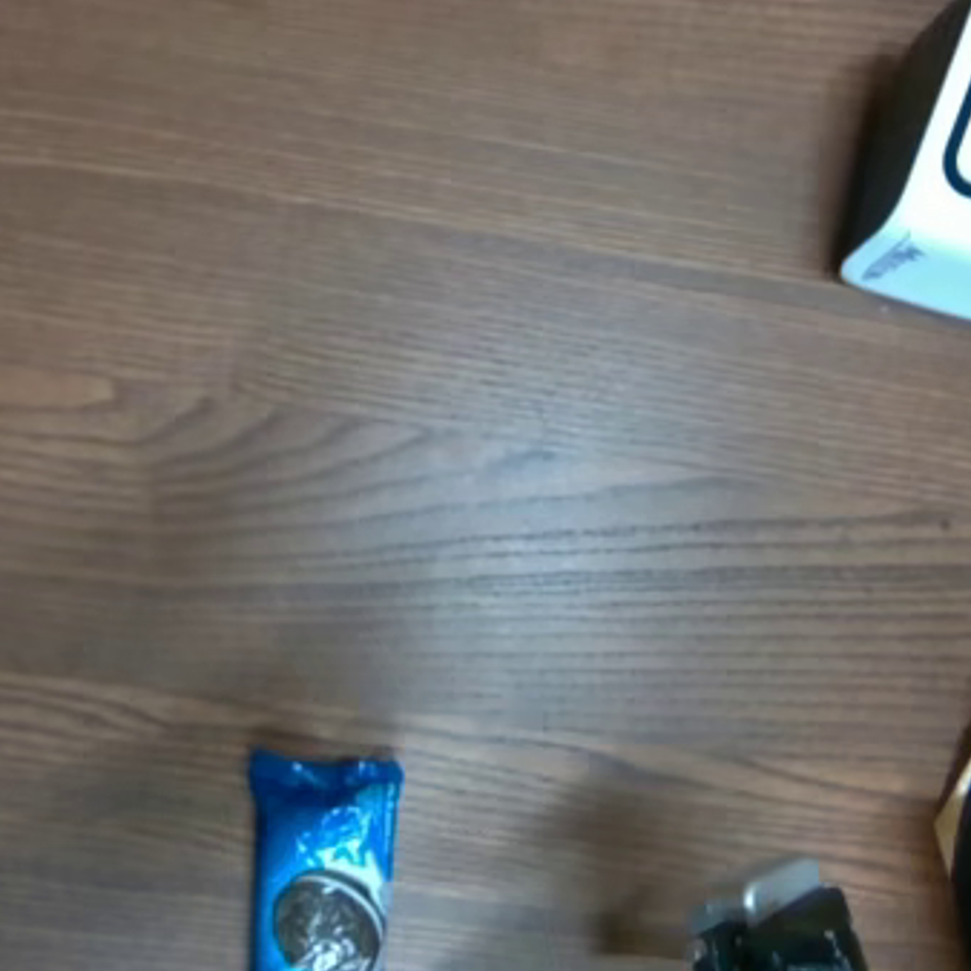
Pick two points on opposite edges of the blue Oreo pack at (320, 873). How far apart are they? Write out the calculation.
Actual size ≈ 5.2 cm
Edges: (257, 873), (392, 873)
Size in the image = 392 - 257 = 135 px
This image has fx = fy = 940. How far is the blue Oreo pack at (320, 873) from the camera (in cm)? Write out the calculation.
Distance from the camera = focal length * actual size / size in the image = 940 * 5.2 / 135 = 36.2 cm
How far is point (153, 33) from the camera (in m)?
0.40
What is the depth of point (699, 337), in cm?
42.0
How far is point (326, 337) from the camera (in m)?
0.40
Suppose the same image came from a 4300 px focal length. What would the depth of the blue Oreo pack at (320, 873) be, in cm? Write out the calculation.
Distance from the camera = focal length * actual size / size in the image = 4300 * 5.2 / 135 = 165.6 cm
